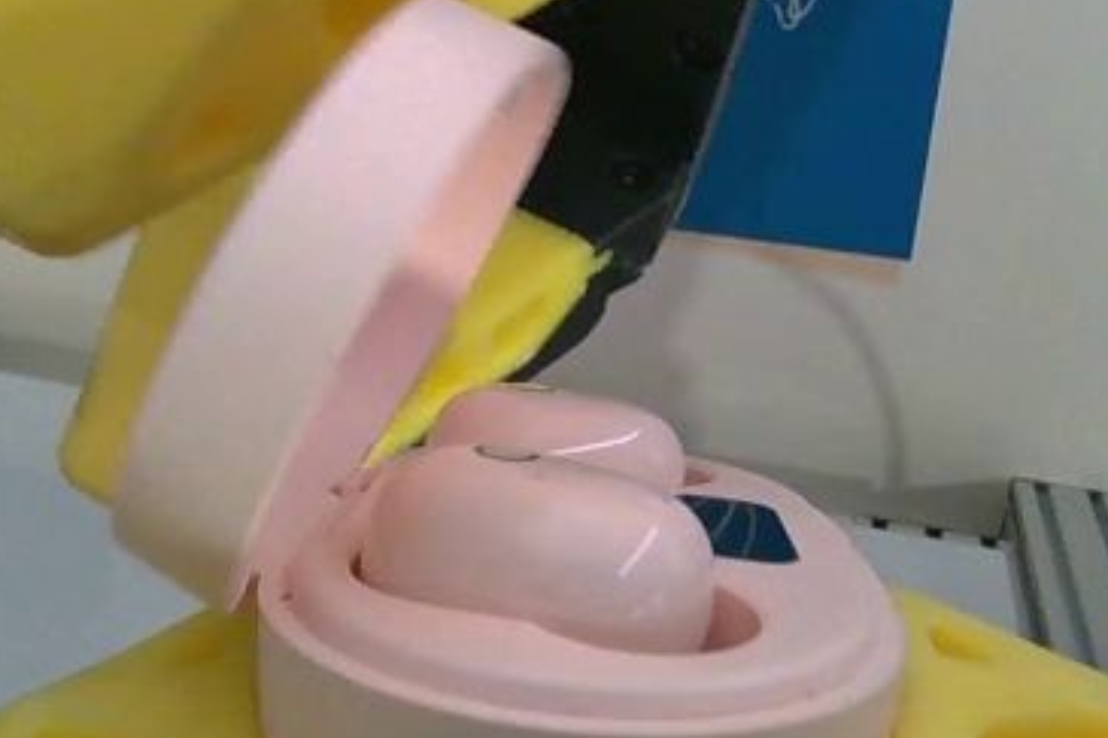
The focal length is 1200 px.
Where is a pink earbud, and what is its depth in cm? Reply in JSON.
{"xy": [581, 551], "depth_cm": 6.4}
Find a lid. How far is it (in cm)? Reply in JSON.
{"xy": [338, 277], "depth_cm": 5.8}
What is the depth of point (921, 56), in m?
0.633
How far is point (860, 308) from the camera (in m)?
0.684
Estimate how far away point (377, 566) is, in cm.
6.8
